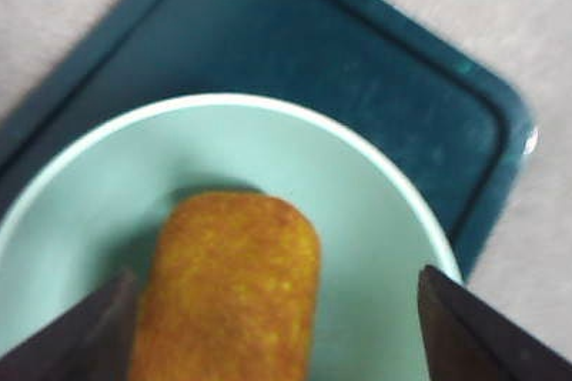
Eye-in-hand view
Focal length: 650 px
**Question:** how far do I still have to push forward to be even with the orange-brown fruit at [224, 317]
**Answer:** approximately 3.6 cm

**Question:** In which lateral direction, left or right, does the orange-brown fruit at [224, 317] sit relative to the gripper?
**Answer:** left

